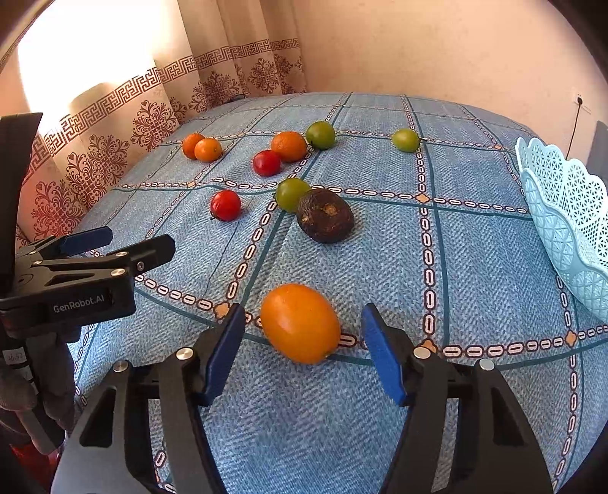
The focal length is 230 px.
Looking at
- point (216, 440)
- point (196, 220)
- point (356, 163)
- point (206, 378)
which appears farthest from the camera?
point (356, 163)

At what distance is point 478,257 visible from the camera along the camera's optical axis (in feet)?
0.44

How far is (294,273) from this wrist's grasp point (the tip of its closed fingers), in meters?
0.03

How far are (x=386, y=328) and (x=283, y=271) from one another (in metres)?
0.09

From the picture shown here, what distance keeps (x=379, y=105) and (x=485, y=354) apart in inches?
16.49

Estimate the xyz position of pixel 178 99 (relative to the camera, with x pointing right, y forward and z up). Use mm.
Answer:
(-337, 480, 411)

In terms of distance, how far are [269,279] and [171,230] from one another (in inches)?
4.78

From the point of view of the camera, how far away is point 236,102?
52.1 centimetres

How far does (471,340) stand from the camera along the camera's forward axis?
0.335ft

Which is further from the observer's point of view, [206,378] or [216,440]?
[216,440]

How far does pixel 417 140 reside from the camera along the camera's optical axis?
0.22 meters

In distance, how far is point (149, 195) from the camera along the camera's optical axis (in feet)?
0.86

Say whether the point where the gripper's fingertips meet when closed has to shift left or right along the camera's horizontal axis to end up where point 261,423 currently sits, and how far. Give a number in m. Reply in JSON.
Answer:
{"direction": "left", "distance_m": 0.022}

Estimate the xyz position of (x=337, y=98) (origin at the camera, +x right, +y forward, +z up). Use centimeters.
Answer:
(7.6, 41.4, 31.8)

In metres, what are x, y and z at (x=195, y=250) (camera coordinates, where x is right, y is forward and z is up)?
(-0.090, 0.185, -0.001)

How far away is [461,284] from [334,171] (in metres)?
0.16

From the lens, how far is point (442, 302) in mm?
123

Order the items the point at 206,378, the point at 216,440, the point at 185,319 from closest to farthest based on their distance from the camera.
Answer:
the point at 206,378 < the point at 216,440 < the point at 185,319

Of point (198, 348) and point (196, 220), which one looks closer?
point (198, 348)

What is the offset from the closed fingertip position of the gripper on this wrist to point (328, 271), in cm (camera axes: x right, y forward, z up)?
(1.7, 2.4, 2.2)

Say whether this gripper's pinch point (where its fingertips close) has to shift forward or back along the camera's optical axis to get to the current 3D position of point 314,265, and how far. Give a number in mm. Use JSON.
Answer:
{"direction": "forward", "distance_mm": 28}

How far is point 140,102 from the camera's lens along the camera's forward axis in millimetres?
353

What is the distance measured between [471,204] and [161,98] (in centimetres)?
61.4

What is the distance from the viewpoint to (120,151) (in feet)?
1.31

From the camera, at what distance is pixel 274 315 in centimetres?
11.0

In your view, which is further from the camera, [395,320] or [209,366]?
[395,320]

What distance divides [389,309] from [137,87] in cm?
60.8
